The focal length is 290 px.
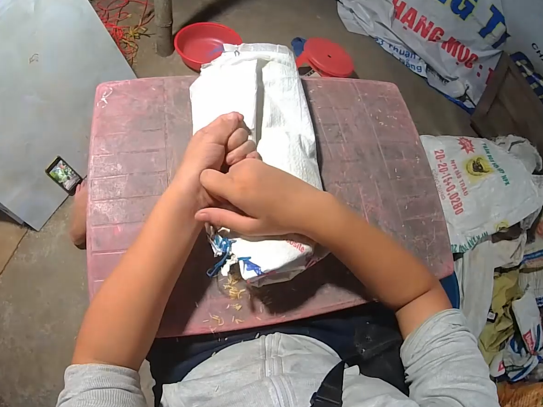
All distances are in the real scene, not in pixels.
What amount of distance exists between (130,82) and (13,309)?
31.47 inches

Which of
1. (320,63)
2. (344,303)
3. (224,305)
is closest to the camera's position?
(224,305)

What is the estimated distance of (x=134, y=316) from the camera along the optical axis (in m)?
0.243

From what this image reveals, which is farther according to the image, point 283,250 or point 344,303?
point 344,303

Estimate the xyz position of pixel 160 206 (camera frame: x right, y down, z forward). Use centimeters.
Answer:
(-11.7, 0.3, 28.4)

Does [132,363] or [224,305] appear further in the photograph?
[224,305]

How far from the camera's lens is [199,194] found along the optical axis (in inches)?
11.74

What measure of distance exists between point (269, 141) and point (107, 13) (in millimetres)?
1249

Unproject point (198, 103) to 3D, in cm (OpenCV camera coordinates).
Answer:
(-9.8, -14.3, 37.4)

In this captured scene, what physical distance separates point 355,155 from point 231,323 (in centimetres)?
33.4

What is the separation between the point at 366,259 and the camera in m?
0.316

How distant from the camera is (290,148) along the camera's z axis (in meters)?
0.373

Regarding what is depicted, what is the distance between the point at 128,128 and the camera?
1.258ft

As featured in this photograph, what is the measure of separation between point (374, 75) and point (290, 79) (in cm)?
119.0

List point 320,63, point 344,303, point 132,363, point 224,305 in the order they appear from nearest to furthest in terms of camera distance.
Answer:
point 132,363, point 224,305, point 344,303, point 320,63

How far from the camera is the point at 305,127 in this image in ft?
1.345

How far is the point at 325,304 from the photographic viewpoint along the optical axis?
0.379m

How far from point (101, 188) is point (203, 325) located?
0.235m

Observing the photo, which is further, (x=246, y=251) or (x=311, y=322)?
(x=311, y=322)

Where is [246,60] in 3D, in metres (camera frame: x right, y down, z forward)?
(-0.029, -0.210, 0.381)

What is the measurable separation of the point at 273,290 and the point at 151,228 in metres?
0.179

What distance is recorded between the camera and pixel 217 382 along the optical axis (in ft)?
0.822

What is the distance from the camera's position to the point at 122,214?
34.4cm
